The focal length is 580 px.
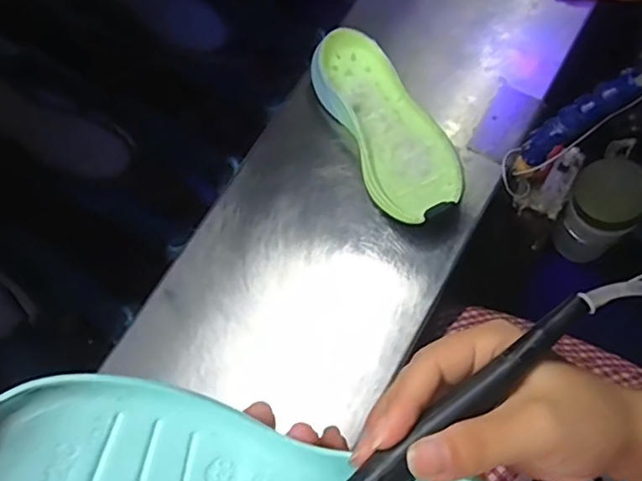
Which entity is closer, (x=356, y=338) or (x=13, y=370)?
(x=356, y=338)

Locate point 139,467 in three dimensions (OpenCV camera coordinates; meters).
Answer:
(-0.071, 0.090, 0.233)

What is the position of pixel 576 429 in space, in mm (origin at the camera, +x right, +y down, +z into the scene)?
(99, 73, 213)

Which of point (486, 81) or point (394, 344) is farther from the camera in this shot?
point (486, 81)

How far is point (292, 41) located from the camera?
0.731m

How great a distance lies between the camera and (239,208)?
0.581m

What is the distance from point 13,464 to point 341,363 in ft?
1.089

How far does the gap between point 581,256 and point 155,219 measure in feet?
1.591

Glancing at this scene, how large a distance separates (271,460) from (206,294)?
32.5 cm

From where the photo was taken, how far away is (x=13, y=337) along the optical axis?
61.5cm

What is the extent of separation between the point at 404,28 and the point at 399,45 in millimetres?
29

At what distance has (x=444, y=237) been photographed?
54.6cm

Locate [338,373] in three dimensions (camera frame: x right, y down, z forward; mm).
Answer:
(16, 120, 515)

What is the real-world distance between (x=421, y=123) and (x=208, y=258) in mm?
246

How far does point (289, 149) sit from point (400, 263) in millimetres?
167

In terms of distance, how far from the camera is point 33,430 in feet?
0.722

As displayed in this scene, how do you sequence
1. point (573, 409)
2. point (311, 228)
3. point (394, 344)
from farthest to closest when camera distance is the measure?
point (311, 228), point (394, 344), point (573, 409)

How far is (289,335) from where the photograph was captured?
0.532 m

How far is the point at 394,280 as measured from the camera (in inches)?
21.04

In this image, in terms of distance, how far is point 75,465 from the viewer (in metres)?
0.225

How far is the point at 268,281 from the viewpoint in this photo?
552 mm

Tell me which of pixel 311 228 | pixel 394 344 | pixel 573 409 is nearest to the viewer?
pixel 573 409

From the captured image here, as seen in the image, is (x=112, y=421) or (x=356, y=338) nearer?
(x=112, y=421)
